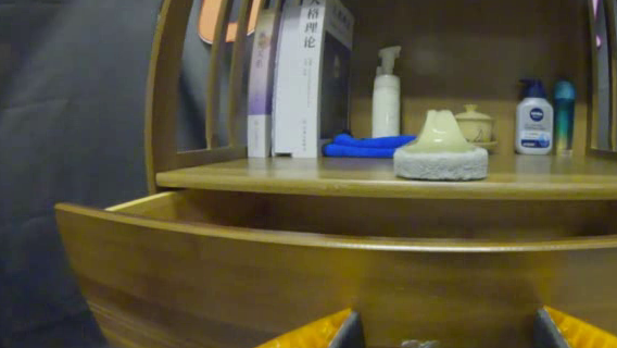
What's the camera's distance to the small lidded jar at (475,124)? 0.46 m.
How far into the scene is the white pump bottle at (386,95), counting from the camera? 0.53 m.
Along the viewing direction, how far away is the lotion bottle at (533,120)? 0.45 m.
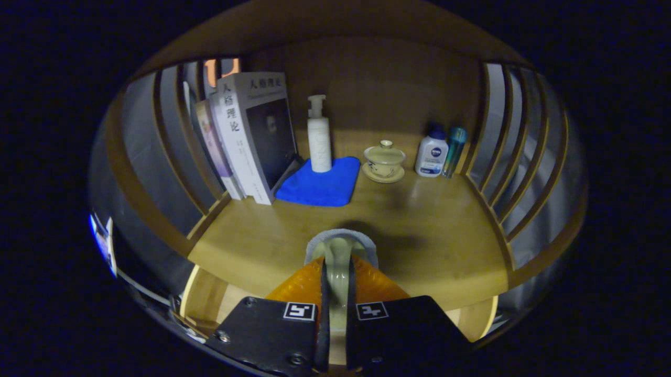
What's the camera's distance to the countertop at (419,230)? 0.24 m.
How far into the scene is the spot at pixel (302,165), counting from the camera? 0.38 m.
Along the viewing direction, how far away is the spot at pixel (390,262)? 0.20 m.
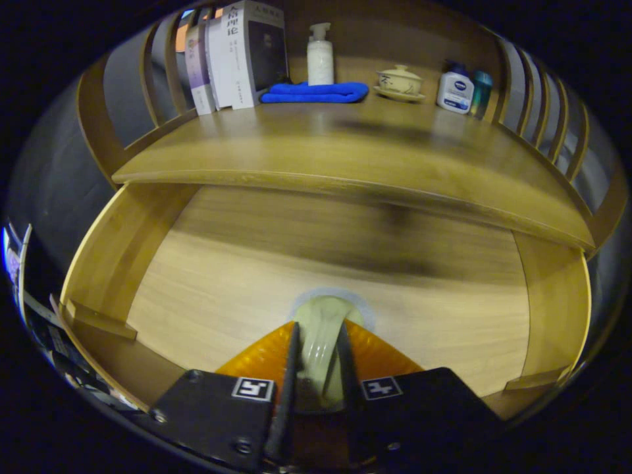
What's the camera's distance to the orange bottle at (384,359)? 0.08 m.
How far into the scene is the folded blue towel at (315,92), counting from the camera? 0.22 m.
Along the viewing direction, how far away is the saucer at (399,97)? 0.24 m.
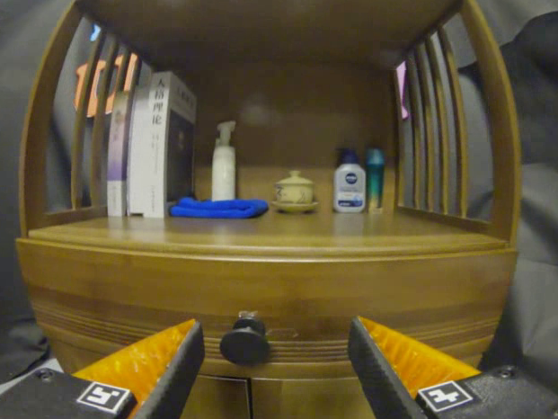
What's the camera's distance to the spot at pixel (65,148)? 0.89 m.
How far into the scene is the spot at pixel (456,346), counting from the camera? 0.23 m.
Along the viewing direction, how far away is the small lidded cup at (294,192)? 0.50 m.
